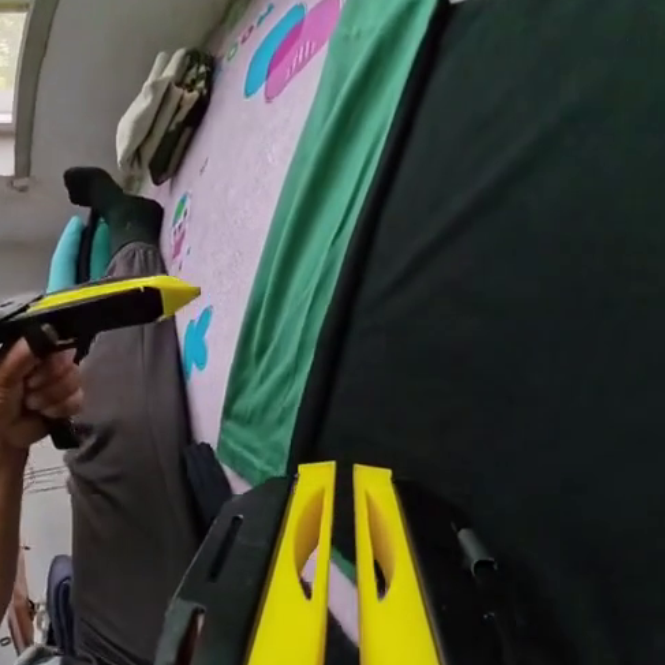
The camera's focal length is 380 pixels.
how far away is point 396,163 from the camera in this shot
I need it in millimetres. 205
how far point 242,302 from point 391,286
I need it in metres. 0.180
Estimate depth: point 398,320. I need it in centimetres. 18.4
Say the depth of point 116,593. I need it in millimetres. 234
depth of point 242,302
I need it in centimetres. 33.7
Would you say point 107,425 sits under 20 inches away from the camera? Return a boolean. True
